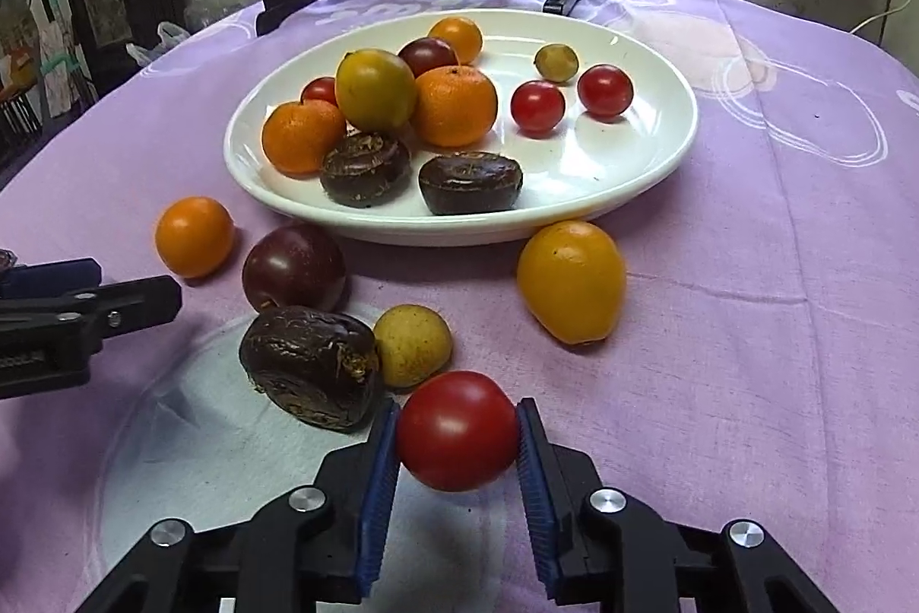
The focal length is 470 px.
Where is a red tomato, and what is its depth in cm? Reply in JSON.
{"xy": [458, 432], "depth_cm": 10.4}
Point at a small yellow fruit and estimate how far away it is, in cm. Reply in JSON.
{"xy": [413, 347], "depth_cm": 14.4}
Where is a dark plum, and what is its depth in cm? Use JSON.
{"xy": [295, 268], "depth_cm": 15.8}
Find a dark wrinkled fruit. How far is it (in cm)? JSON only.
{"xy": [310, 367], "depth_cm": 12.7}
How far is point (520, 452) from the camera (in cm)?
10.9
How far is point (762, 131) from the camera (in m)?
0.237
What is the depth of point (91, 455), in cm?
14.2
